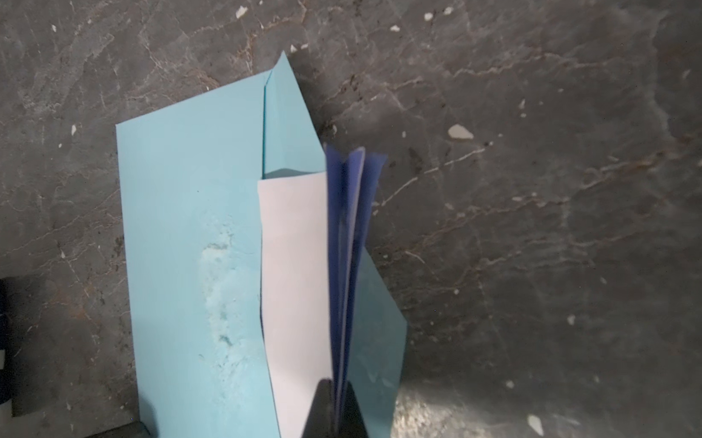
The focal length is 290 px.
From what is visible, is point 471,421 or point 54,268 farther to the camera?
point 54,268

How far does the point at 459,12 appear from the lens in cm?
11.8

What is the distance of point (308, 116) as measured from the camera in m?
0.13

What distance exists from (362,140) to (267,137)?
4.7 cm

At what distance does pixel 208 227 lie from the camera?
0.15 metres

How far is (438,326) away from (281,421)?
0.08 m

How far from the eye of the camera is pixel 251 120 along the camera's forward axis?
14.1 cm

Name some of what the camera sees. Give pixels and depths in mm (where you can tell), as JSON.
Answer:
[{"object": "envelope", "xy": [193, 240], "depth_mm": 149}, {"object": "folded letter", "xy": [295, 284]}]

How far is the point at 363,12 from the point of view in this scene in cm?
12.9

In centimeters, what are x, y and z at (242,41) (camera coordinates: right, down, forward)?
(-5.5, -8.4, 14.6)

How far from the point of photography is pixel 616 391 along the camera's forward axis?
10.0 centimetres

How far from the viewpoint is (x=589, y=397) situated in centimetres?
10.1

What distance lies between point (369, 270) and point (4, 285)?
0.28 m

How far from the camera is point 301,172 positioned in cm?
13.0

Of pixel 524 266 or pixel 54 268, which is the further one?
pixel 54 268

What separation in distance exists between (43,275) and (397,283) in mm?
242

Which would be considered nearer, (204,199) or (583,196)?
(583,196)

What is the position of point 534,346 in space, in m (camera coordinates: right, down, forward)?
(0.067, 0.044, 0.106)
